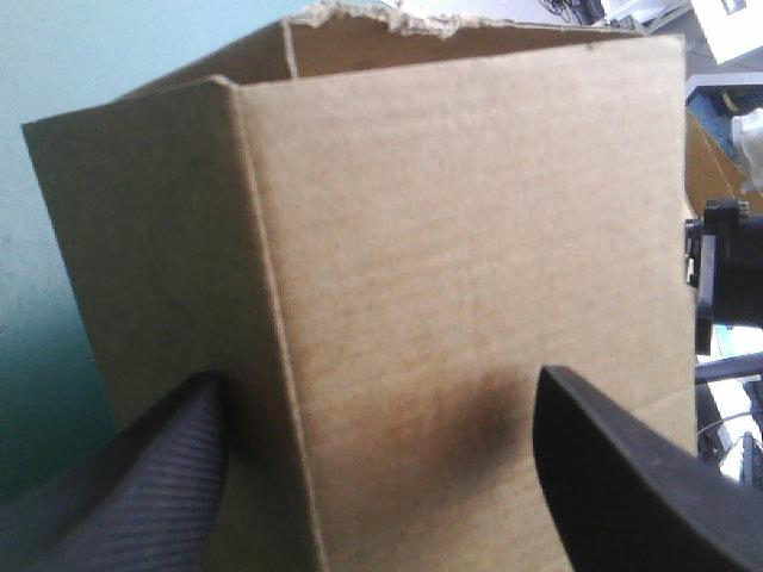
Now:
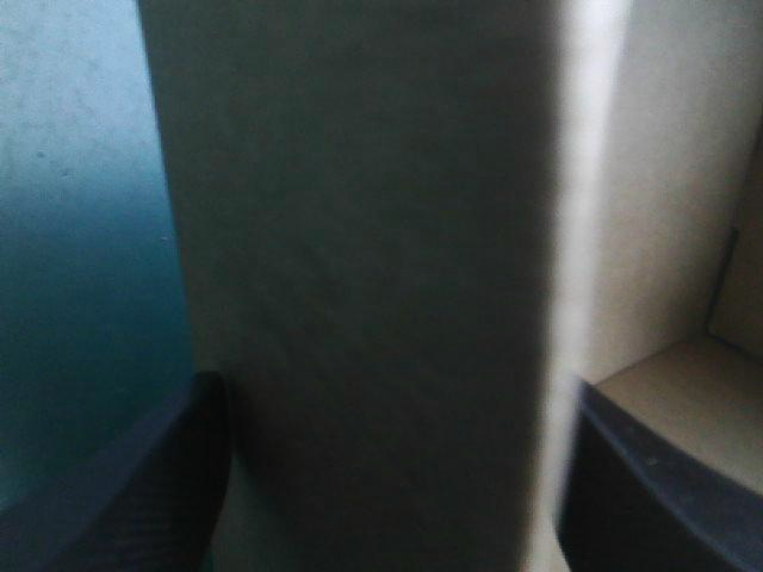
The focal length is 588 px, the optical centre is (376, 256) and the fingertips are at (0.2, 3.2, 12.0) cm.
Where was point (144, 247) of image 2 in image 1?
[79, 371]
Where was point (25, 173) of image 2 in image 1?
out of view
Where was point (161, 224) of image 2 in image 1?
[89, 349]
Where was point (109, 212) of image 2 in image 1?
[43, 351]
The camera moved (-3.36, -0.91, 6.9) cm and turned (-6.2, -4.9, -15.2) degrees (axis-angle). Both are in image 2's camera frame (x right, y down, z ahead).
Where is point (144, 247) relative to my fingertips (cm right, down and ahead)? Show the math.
In image 1: (79, 371)
Lens distortion: small
Without the rotation = (79, 371) rotated by (6.2, 4.9, 15.2) degrees = (131, 232)
Shift in y = 232 - 247 = -15 px
Pixels from centre = 232 - 256 = -24 px
Depth = (focal length * move down - pixels from centre * move ahead) / shift = (588 * (-0.91) - (-24) * 6.9) / (-15) = (-535.08 - (-165.6)) / (-15) = -369.48 / (-15) = 24.6 cm
Right of the camera = (x - centre x) * depth / focal length = (144 - 376) * 24.6 / 588 = -9.7 cm
Down from the camera = (y - centre y) * depth / focal length = (247 - 256) * 24.6 / 588 = -0.4 cm
From the fingertips = (right, down, depth) - fingertips = (-9.7, -0.4, 24.6) - (0.2, 3.2, 12.0) = (-9.9, -3.6, 12.6) cm
Would closing now pinch that exact spot? no
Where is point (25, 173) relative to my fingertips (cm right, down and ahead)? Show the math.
In image 1: out of view, so can't triangulate
Estimated depth ≈ 22.7 cm
Right of the camera ≈ -13.4 cm
Down from the camera ≈ -3.2 cm
From the fingertips = (right, down, depth) - fingertips = (-13.4, -3.2, 22.7) - (0.2, 3.2, 12.0) = (-13.6, -6.4, 10.7) cm
Would closing now pinch that exact spot? no
